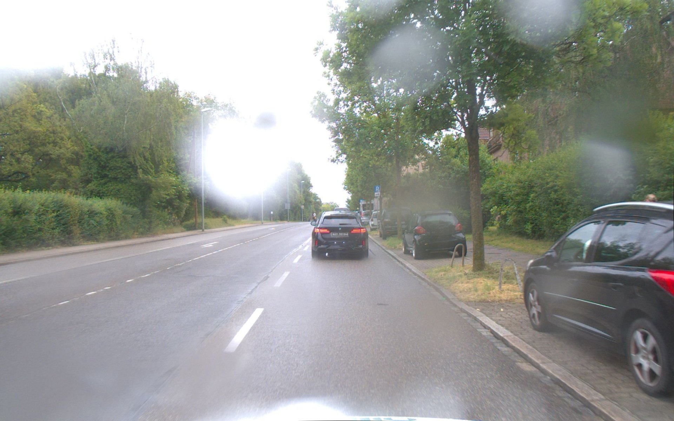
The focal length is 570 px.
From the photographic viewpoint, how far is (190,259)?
60.5 ft

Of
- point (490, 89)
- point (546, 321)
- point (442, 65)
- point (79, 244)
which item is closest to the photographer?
point (546, 321)

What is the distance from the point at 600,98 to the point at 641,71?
3380mm

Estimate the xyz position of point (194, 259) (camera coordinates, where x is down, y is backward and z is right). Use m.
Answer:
(1.63, -18.46, -4.83)

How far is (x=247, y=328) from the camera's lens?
7.43 meters

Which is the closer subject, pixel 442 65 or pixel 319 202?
pixel 442 65

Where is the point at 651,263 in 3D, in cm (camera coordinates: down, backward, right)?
(42, -443, 241)

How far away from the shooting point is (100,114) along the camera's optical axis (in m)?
37.0

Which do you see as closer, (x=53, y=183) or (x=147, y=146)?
(x=147, y=146)

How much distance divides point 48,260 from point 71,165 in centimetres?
3235

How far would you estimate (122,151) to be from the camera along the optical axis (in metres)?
38.3

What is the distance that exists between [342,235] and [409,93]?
6.33 metres

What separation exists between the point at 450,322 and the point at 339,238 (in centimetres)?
991

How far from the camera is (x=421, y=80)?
11.2m

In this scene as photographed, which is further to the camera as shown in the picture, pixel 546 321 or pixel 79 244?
pixel 79 244

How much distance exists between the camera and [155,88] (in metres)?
37.6

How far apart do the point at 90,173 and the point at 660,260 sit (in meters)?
40.9

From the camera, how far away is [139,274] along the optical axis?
46.5 feet

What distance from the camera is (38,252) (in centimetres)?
2477

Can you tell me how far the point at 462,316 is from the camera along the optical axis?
8.39 meters

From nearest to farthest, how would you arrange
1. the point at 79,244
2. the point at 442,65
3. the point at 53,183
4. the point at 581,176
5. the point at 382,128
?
the point at 442,65 → the point at 581,176 → the point at 382,128 → the point at 79,244 → the point at 53,183

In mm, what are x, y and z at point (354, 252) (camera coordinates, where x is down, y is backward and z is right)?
(1362, -17746, 373)

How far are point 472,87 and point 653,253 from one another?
8.57 metres
